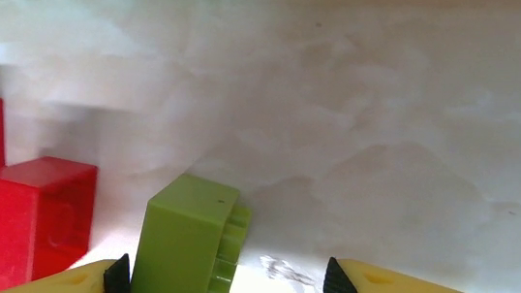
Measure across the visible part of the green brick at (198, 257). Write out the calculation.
True size ≈ 2.5 cm
Endpoints: (139, 241), (234, 268)
Size in the image = √((234 - 139)² + (268 - 241)²) = 99 px
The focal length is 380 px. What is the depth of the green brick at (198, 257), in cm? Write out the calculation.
Depth = focal length · true size / size in the image = 380 · 2.5 / 99 = 9.6 cm
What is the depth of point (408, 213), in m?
0.112
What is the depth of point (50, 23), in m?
0.124
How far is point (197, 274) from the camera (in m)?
0.091
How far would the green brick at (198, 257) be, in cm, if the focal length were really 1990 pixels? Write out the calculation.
Depth = focal length · true size / size in the image = 1990 · 2.5 / 99 = 50.3 cm
